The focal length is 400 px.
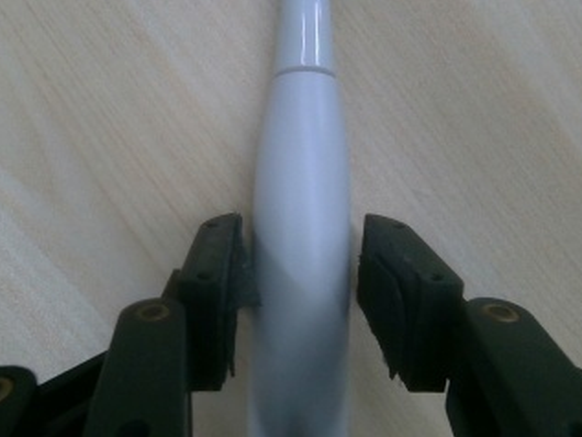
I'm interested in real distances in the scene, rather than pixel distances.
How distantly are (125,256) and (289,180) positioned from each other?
55 mm

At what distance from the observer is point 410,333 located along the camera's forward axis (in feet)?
0.240

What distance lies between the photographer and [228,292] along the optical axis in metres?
0.071

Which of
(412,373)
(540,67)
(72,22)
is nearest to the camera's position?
(412,373)

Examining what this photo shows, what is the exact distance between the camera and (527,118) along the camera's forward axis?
0.127 m

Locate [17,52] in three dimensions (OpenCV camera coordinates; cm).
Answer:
(-7.5, -4.6, 10.4)

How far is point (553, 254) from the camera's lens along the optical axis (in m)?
0.129

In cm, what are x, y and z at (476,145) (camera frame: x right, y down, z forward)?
(5.6, -2.2, 12.4)

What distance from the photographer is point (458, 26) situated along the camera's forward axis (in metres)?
0.123

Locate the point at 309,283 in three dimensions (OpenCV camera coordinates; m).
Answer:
(0.004, 0.014, 0.084)

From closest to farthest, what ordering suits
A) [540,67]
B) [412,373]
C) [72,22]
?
[412,373] < [72,22] < [540,67]

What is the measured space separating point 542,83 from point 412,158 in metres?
0.048

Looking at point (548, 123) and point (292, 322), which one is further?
point (548, 123)

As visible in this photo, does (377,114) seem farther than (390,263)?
Yes

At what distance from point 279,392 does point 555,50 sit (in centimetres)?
12.9

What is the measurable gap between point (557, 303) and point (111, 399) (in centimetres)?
13.3

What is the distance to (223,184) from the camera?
11.3 centimetres

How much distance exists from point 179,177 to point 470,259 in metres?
0.090

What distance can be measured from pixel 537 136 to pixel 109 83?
0.420ft

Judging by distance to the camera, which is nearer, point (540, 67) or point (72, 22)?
point (72, 22)

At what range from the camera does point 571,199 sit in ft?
0.424

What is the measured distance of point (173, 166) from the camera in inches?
4.35

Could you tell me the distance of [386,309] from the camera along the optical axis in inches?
3.23
